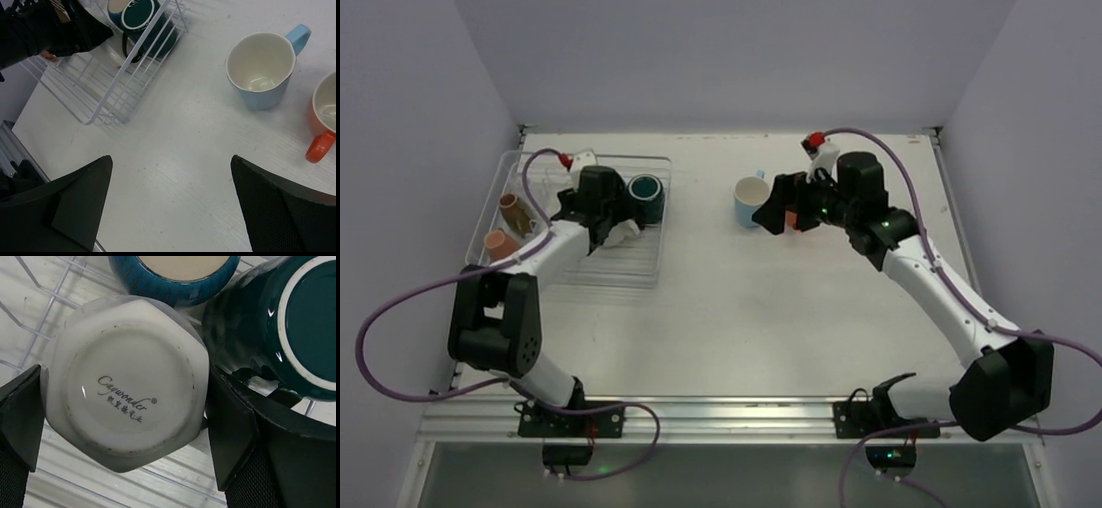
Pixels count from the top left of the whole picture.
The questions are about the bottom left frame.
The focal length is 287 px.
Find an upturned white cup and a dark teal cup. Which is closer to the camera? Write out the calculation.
Upturned white cup: at (126, 382), depth ≈ 10.9 cm
Dark teal cup: at (302, 319), depth ≈ 13.6 cm
Comparison: 10.9 < 13.6
Closer: upturned white cup
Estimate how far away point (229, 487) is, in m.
0.111
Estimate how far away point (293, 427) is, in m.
0.071
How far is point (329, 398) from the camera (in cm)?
13.9
